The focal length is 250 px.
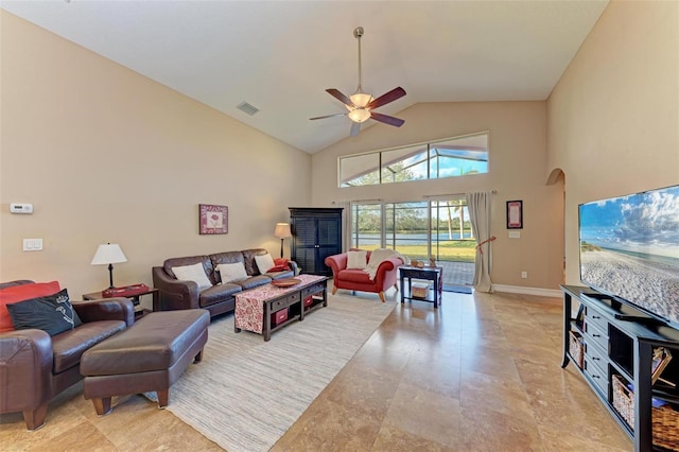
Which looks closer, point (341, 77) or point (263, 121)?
point (341, 77)

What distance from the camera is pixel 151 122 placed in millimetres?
3656

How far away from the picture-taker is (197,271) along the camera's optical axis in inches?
149

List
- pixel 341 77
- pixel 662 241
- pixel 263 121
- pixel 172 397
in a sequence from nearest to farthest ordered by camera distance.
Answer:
1. pixel 662 241
2. pixel 172 397
3. pixel 341 77
4. pixel 263 121

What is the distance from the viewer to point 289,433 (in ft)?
5.33

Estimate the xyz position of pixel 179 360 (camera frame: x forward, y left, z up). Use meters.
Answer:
(1.96, 1.27, -1.07)

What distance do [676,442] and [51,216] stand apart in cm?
542

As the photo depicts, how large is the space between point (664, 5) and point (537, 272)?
160 inches

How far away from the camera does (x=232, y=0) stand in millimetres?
2627

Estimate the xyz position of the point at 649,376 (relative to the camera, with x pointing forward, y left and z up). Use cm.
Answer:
(136, -172, -83)

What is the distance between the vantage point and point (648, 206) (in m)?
1.56

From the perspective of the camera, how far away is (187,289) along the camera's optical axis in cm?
319

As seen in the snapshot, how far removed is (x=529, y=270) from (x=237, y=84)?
6255 mm

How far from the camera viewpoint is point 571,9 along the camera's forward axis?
2639 mm

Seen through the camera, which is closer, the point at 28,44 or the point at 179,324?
the point at 179,324

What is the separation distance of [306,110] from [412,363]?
4.80 metres

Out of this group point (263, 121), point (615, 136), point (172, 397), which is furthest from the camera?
point (263, 121)

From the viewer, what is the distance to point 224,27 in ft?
9.65

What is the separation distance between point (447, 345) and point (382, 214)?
381 cm

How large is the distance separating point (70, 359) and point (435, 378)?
2878 mm

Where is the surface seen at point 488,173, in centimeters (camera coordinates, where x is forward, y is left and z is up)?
(507, -307, 108)

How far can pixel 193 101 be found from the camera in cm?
421

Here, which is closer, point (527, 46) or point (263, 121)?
point (527, 46)
